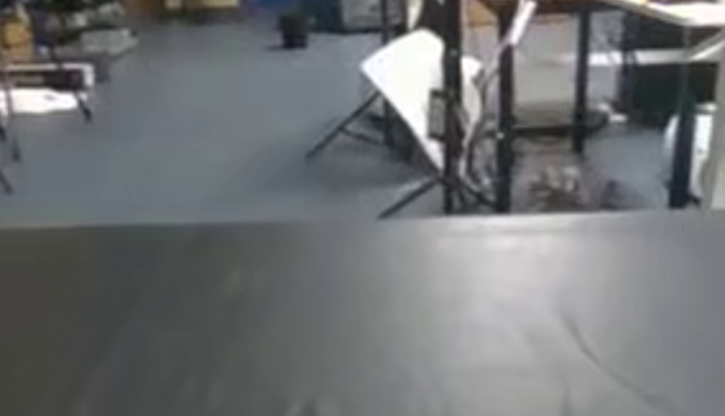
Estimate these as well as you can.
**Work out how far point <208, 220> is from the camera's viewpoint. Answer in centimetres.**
287.9 cm

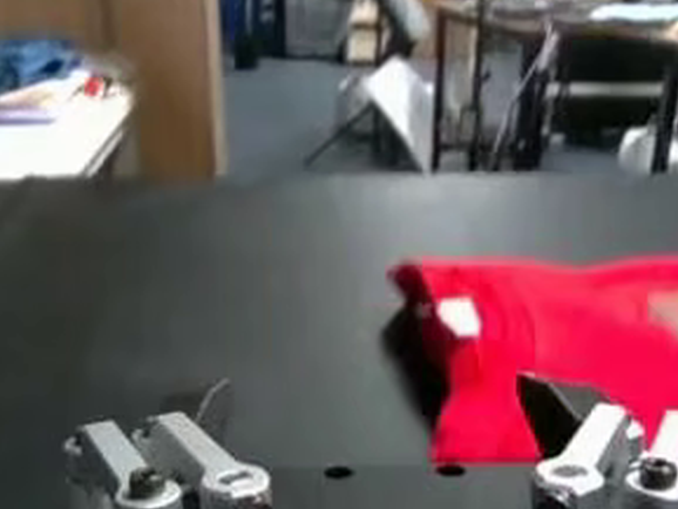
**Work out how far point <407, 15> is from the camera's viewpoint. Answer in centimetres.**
380.7 cm

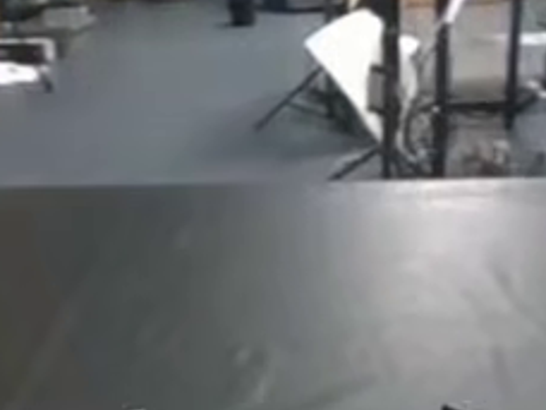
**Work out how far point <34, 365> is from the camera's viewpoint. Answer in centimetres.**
42.6 cm

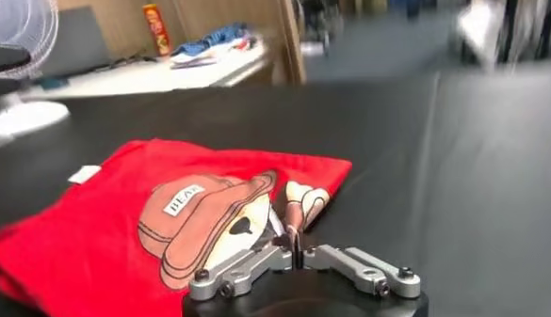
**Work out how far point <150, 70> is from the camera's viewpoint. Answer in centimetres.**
119.9 cm

